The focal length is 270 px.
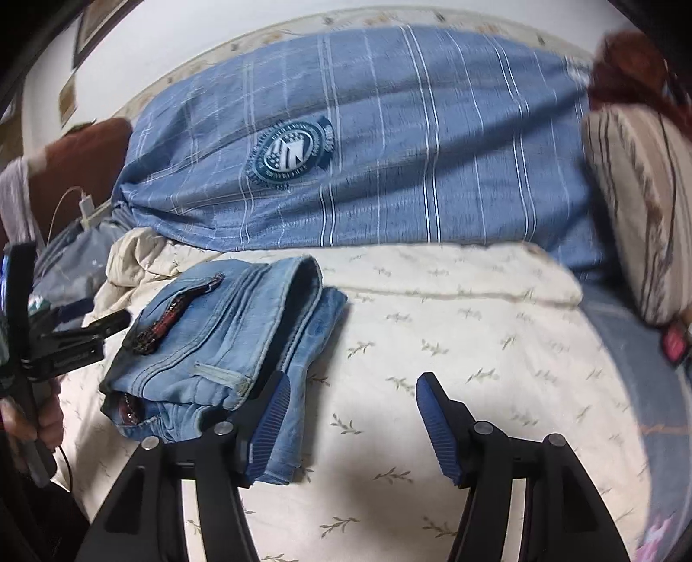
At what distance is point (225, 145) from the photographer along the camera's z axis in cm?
40.7

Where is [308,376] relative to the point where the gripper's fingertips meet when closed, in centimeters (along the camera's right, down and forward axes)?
(-3.8, 2.5, 9.3)

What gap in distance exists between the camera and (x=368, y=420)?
18.7cm

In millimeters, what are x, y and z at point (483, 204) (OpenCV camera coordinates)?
(194, -147, 336)

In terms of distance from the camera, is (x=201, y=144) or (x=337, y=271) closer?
(x=337, y=271)

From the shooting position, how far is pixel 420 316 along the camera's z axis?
26.3 centimetres

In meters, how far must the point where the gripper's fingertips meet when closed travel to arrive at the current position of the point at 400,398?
0.088

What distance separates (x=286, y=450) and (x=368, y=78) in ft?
1.641

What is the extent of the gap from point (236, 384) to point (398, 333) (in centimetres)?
15.5

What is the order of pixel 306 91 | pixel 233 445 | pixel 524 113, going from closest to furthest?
1. pixel 233 445
2. pixel 524 113
3. pixel 306 91

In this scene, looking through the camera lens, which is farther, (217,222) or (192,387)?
(217,222)

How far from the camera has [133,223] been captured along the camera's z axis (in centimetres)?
45.5

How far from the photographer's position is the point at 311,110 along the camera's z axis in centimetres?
35.9

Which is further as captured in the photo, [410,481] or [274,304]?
[274,304]

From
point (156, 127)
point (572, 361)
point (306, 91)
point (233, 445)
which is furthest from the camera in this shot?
point (156, 127)

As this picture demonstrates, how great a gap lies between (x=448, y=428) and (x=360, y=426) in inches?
4.67

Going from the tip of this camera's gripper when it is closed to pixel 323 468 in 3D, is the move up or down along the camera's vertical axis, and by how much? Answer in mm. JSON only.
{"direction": "down", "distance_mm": 78}

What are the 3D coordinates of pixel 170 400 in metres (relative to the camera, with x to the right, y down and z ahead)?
(-0.127, 0.067, 0.147)

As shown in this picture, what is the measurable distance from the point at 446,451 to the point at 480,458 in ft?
0.047

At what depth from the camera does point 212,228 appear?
0.446 m

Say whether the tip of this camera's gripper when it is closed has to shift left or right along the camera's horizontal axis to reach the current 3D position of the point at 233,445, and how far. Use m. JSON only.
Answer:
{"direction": "left", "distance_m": 0.038}

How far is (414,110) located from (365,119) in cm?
8.1

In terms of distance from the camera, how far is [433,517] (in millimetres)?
124

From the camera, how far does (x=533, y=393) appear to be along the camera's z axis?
17.4 cm

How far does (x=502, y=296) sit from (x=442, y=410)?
0.732ft

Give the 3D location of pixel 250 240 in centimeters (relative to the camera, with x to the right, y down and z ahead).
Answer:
(-17.5, -11.2, 42.9)

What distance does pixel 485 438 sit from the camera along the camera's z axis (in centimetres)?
6.9
